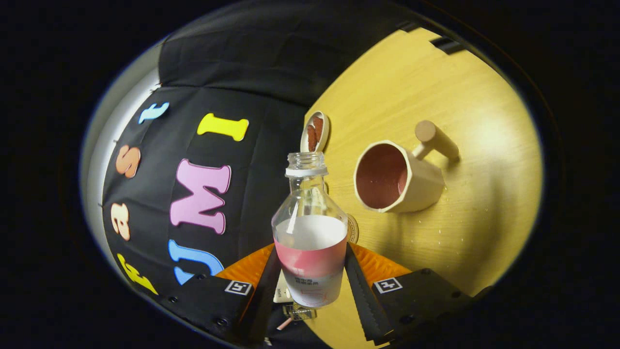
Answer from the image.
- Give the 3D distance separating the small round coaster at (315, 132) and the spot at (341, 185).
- 31.8 cm
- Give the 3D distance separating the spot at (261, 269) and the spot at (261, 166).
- 71.7 cm
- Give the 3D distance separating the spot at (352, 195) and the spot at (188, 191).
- 70.5 cm
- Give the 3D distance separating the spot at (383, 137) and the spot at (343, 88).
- 36.4 cm
